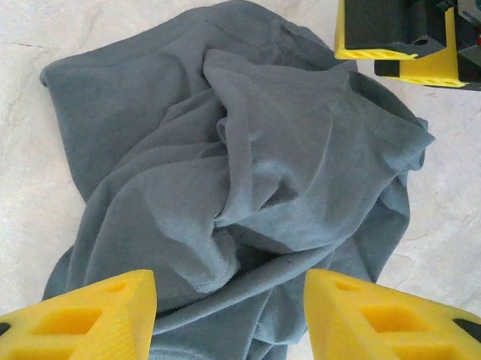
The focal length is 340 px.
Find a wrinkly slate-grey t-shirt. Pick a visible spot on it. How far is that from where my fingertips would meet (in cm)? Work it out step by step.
Where the fingertips would meet: at (229, 287), depth ~ 9.3 cm
Wrinkly slate-grey t-shirt: at (240, 163), depth ~ 18.9 cm
Ahead = object depth - fingertip depth = 18.9 - 9.3 = 9.6 cm
Right of the fingertips ~ 0.7 cm
Down from the fingertips ~ -3.4 cm
Total distance = sqrt(ahead**2 + right**2 + down**2) = sqrt(9.6**2 + 0.7**2 + (-3.4)**2) = 10.2 cm
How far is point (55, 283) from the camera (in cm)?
24.9
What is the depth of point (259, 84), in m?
0.235
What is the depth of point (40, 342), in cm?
5.8
